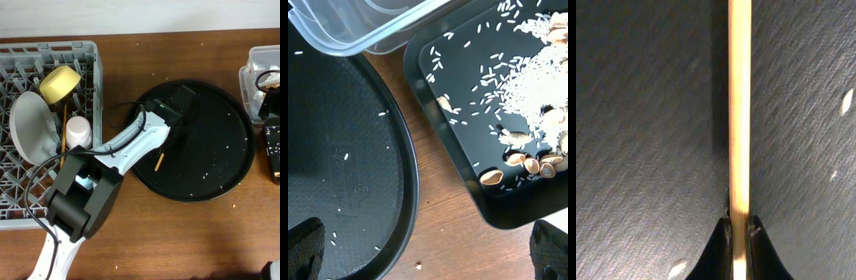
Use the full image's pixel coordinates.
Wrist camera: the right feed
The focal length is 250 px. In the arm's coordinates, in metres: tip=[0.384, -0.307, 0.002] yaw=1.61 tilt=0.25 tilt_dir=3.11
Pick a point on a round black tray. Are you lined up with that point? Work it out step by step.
Round black tray: pixel (609, 116)
Where the gripper would land: (739, 225)
Error right in the picture ≈ -0.045 m
Error up in the picture ≈ 0.042 m
Picture right, in the arm's axes = (cos(yaw), sin(yaw)) = (cos(1.61), sin(1.61)) = (-0.039, 0.999)
Picture up, in the arm's axes = (-sin(yaw), cos(yaw)) = (-0.999, -0.039)
Move = error right · picture right + error up · picture up = -0.045 · (-0.039, 0.999) + 0.042 · (-0.999, -0.039) = (-0.040, -0.047) m
Goal = tip + move = (0.384, -0.307) + (-0.040, -0.047) = (0.344, -0.354) m
Length of the move = √((-0.040)² + (-0.047)²) = 0.062 m
Lined up (within 0.02 m)? 0.062 ≥ 0.02, so no
